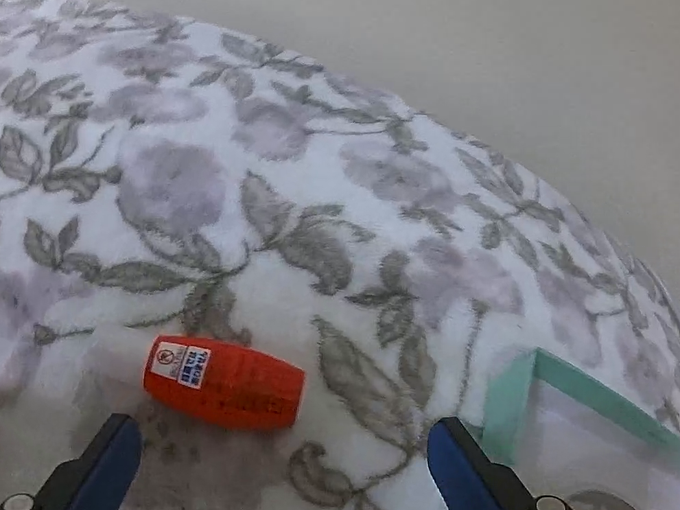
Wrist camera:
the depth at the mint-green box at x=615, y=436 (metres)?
0.158 m

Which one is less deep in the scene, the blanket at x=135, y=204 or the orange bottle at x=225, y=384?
the orange bottle

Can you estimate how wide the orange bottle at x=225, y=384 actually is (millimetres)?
25 mm

